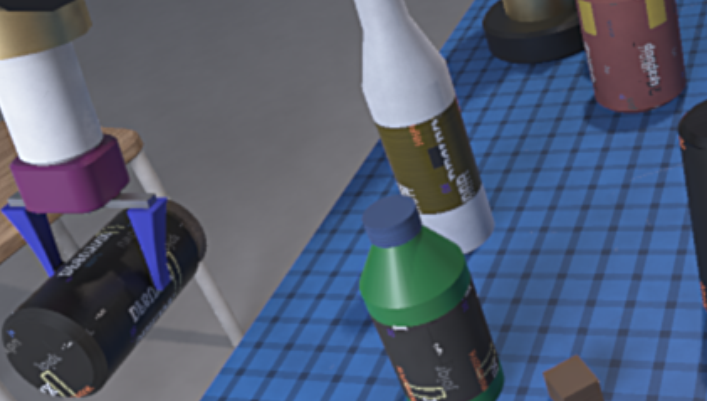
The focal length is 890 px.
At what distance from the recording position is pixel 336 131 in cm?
229.0

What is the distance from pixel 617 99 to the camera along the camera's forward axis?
728mm

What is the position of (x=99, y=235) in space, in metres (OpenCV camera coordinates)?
(-0.169, 0.024, 0.626)

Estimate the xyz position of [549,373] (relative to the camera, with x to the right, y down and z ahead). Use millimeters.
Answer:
(113, 100, 500)

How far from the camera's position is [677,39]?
2.312ft

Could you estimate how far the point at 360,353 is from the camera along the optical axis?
1.976ft

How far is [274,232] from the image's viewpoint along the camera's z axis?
1.985 m

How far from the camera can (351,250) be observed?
706mm

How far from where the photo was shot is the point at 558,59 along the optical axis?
856 mm

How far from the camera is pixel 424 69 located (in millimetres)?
583

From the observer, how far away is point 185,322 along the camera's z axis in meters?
1.814
